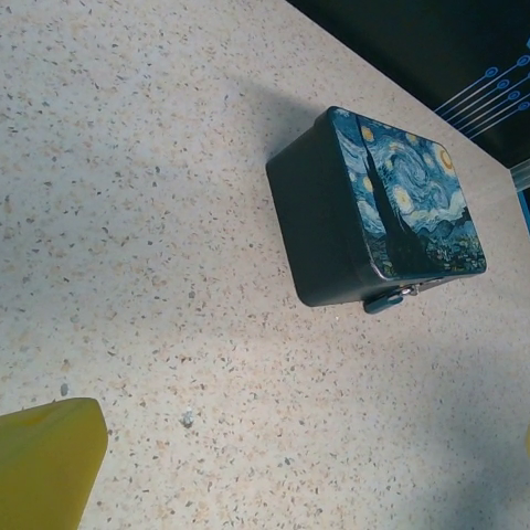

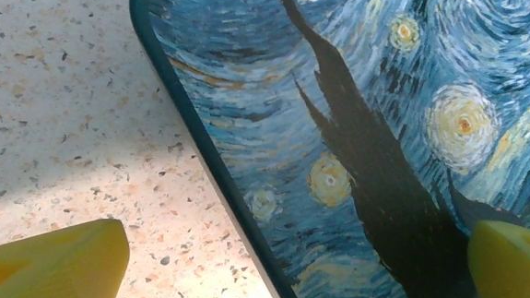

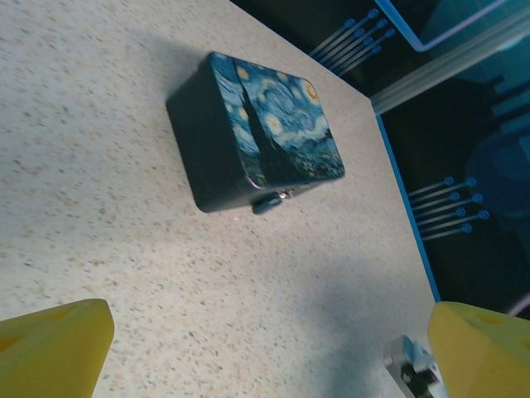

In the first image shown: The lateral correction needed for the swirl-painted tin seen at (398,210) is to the right.
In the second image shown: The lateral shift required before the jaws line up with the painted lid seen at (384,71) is 21 mm right.
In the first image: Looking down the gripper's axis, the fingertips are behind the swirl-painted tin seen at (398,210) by 227 mm.
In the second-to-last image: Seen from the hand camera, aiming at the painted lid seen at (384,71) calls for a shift up.
